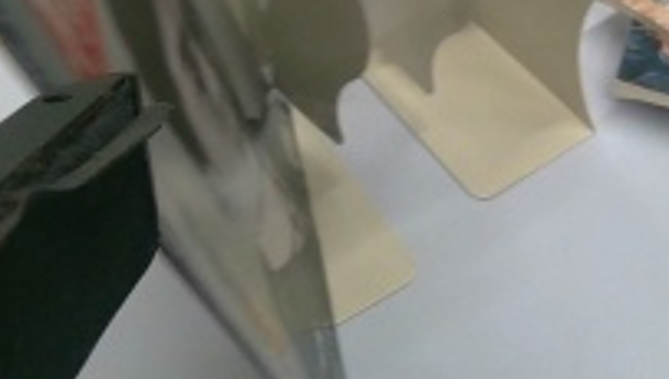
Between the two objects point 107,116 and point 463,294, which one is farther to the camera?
point 463,294

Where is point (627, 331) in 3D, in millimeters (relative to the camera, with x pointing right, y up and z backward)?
(136, -66, -325)

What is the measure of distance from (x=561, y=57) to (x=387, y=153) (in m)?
0.11

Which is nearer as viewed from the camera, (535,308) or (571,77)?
(535,308)

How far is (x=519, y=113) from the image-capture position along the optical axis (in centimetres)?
40.2

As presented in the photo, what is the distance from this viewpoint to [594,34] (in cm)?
43.7

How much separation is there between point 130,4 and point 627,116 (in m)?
0.30

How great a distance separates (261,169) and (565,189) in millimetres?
168

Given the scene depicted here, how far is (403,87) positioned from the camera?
0.42m

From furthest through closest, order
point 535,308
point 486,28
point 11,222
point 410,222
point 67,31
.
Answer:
point 486,28 > point 410,222 > point 535,308 > point 67,31 > point 11,222

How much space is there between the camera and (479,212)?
1.204 ft

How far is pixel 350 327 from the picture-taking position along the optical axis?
33.8 centimetres

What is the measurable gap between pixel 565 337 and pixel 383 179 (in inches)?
4.85

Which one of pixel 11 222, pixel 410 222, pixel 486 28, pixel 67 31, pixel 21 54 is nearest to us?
pixel 11 222

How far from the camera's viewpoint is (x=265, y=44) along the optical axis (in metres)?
0.38

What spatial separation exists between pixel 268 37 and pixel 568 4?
0.16m

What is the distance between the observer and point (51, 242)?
72 millimetres

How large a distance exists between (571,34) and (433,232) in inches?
5.13

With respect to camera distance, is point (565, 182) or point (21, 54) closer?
point (21, 54)

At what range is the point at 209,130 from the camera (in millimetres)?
233

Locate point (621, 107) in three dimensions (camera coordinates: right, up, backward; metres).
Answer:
(0.169, 0.048, -0.400)

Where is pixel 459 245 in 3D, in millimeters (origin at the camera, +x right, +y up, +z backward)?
(63, -28, -357)

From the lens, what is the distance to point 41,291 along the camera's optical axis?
72mm
